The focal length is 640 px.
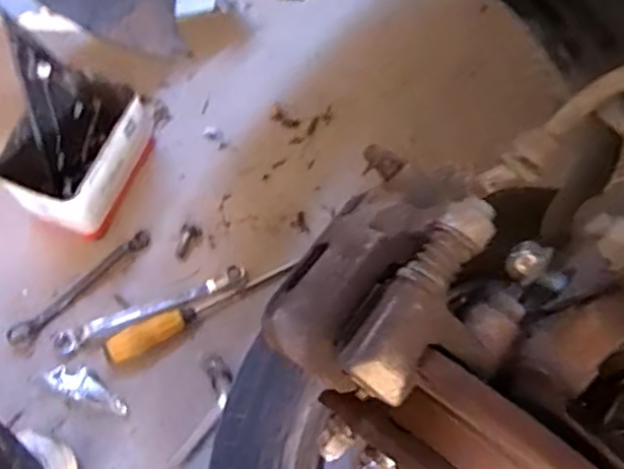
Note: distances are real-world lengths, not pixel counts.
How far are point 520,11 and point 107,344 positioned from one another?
53.5cm

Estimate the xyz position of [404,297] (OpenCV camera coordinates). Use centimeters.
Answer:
(4.0, 2.8, 28.5)

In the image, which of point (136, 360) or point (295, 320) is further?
point (136, 360)

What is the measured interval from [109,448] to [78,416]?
0.157ft

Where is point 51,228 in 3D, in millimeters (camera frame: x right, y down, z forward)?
(-329, -7, 796)

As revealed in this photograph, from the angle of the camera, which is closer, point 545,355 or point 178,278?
point 545,355

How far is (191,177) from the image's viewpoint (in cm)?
81.3

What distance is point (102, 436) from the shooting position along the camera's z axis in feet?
2.260

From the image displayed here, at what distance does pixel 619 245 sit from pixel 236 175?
598mm

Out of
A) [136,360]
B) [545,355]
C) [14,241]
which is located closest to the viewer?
[545,355]

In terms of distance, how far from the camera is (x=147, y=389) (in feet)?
2.302

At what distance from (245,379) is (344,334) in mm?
264

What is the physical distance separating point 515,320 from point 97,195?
54.7 cm

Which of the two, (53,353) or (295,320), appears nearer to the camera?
(295,320)

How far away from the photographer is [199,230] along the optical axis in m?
0.771

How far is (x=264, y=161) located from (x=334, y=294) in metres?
0.530

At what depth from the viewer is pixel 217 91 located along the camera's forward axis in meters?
0.870

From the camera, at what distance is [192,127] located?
841mm

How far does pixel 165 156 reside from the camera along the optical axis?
0.821 metres

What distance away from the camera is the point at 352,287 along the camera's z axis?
0.313 metres

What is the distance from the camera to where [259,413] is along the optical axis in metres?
0.517

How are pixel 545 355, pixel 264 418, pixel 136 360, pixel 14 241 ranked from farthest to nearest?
1. pixel 14 241
2. pixel 136 360
3. pixel 264 418
4. pixel 545 355

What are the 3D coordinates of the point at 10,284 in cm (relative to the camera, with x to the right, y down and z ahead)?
(-37.4, 6.2, 78.0)
